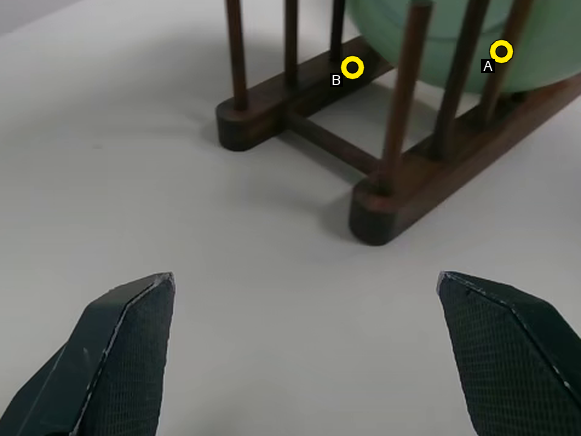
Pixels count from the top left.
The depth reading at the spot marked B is 29 cm.
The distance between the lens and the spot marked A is 21 cm.
